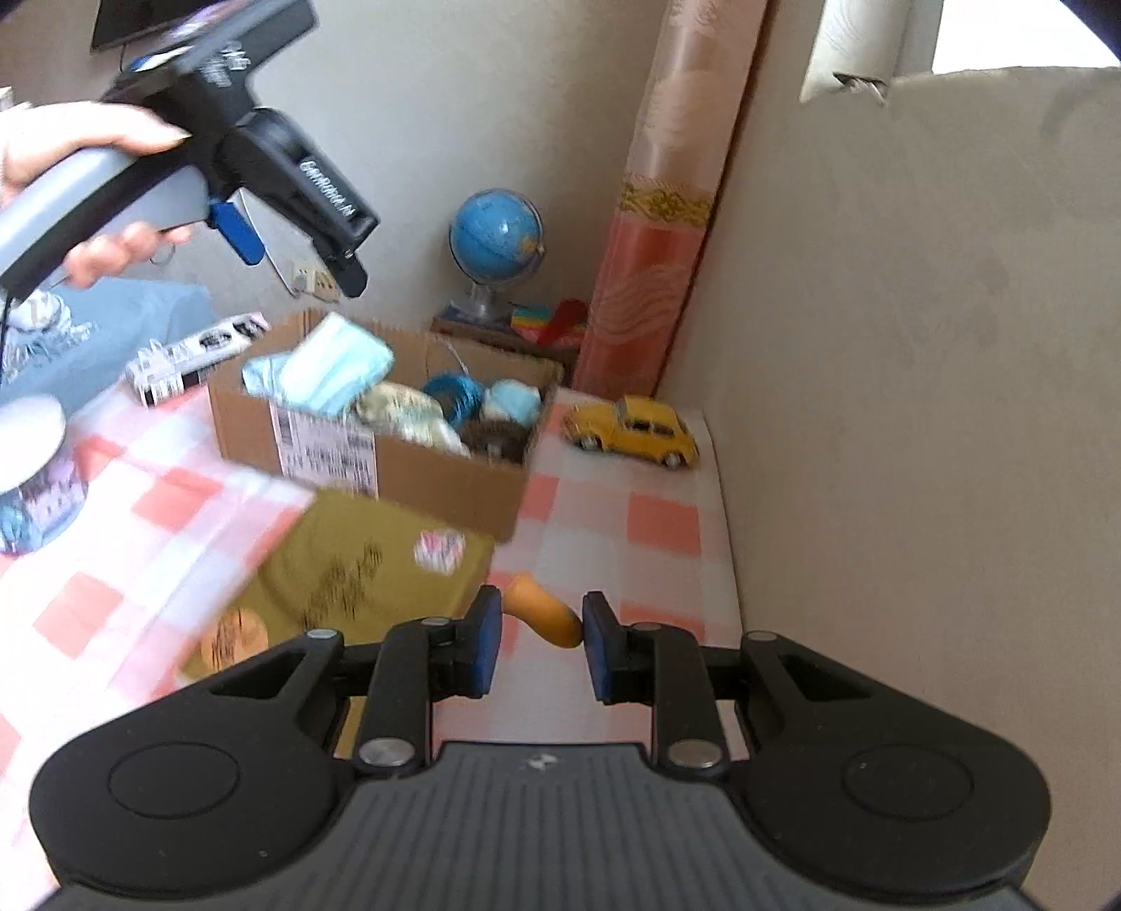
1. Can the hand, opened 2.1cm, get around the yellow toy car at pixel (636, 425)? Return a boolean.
false
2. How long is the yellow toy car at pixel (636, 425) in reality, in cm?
11.2cm
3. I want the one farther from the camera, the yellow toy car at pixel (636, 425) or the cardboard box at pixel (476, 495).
the yellow toy car
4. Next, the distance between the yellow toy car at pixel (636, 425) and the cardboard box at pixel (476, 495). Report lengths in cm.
18.2cm
